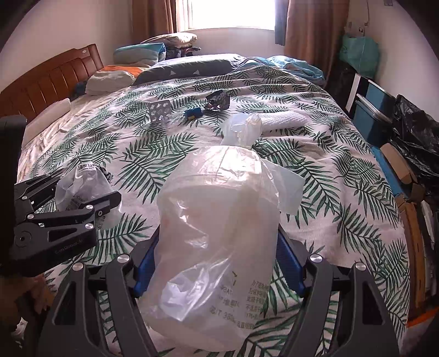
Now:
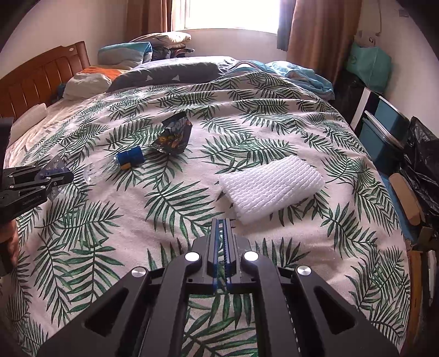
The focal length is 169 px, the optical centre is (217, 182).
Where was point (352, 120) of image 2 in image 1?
[347, 104]
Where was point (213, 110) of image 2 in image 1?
[236, 91]
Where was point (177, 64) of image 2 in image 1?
[196, 61]
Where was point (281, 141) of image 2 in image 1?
[282, 106]
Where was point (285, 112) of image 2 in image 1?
[284, 92]
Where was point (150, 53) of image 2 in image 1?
[164, 52]
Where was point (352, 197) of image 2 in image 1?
[329, 131]
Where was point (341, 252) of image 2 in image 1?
[324, 149]
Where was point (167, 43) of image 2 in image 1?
[177, 43]
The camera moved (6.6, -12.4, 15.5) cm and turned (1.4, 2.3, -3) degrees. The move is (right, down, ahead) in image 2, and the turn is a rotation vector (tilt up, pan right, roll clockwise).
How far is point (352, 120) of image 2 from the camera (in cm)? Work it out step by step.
In image 1: (347, 104)
Lens distortion: too large to triangulate
Estimated depth ≈ 101.1 cm
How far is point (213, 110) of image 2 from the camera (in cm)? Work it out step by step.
In image 1: (236, 91)
Lens distortion: too large to triangulate
Estimated depth ≈ 34.8 cm
